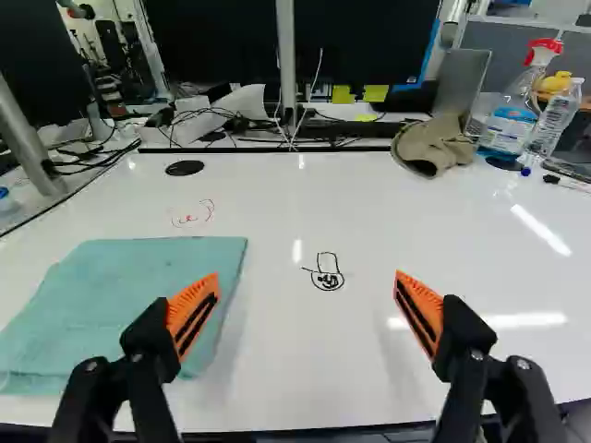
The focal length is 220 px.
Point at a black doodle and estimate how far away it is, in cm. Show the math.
Position in the image: (327, 270)
Endpoints: (316, 258), (338, 289)
Size in the image = sqrt((338 - 316)^2 + (289 - 258)^2) = 38 px
Physical size: about 5.4 cm
Distance = focal length * physical size / size in the image = 220 * 5.4 / 38 = 31.3 cm
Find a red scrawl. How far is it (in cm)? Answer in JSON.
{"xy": [194, 214], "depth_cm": 39.2}
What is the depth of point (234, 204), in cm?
41.9
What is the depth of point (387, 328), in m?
0.241
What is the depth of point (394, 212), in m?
0.403
